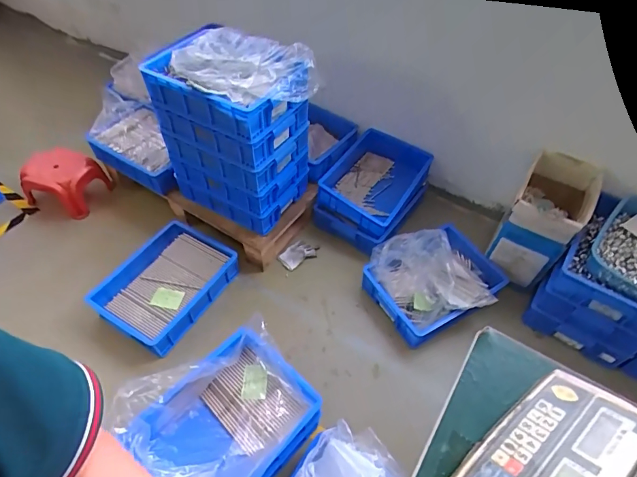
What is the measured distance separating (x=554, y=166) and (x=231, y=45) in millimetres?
1035

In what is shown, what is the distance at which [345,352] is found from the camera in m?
1.355

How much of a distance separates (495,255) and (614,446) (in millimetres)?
1030

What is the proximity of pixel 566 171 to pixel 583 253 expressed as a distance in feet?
0.871

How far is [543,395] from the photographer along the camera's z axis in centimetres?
45.0

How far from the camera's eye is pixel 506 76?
1.531 m

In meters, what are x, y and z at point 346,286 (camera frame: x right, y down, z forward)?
(0.100, 0.170, 1.451)

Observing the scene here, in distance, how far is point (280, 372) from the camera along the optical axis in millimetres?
1068

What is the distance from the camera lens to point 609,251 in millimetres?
1159

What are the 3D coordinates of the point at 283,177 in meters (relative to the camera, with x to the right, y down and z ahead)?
(-0.116, -0.203, 1.351)

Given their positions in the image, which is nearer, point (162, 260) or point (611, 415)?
point (611, 415)

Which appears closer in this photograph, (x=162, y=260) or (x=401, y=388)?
(x=401, y=388)

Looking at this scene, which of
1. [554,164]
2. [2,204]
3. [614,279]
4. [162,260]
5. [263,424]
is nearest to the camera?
[263,424]

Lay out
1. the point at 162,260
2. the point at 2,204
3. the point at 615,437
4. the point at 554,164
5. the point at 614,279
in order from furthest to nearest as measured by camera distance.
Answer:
the point at 2,204
the point at 162,260
the point at 554,164
the point at 614,279
the point at 615,437

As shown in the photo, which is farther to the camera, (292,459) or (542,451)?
(292,459)

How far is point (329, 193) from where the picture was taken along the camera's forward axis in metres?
1.514

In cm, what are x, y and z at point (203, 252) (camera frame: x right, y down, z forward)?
(-41.1, 5.0, 145.8)

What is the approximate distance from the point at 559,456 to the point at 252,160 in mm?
984

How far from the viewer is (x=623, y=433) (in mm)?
396

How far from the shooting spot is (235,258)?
1.473 meters

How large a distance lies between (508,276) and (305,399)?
788mm

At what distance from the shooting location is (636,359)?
118.1 centimetres

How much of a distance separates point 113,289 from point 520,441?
131.4 cm
